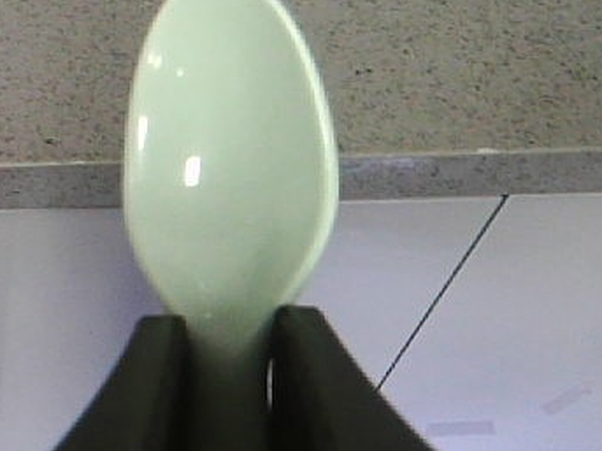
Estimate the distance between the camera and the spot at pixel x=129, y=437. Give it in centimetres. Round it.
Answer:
8 cm
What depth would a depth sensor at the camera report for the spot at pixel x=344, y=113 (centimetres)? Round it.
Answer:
41 cm
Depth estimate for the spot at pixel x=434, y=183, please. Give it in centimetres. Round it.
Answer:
43 cm
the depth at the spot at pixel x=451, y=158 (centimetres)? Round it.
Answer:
41 cm
